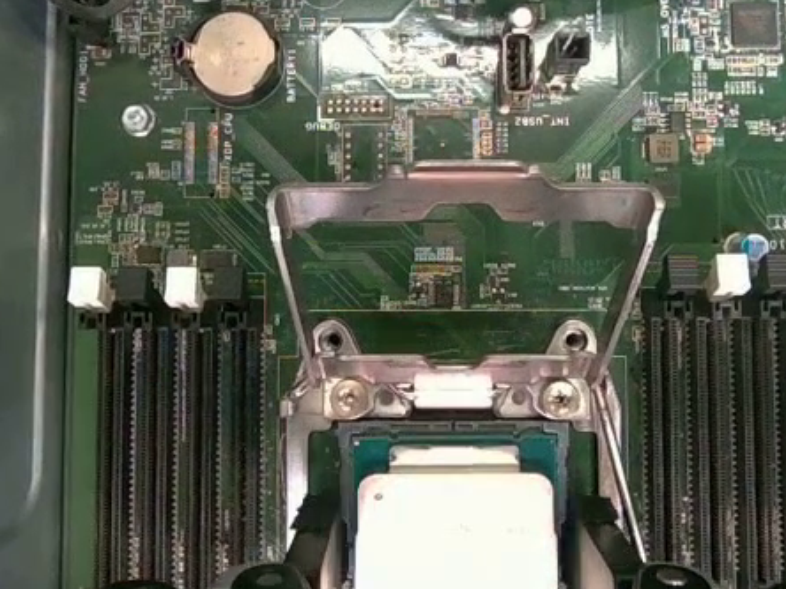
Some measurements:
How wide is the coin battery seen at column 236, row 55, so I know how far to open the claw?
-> 0.9 inches.
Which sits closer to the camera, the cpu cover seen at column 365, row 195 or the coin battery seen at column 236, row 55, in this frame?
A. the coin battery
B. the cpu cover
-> B
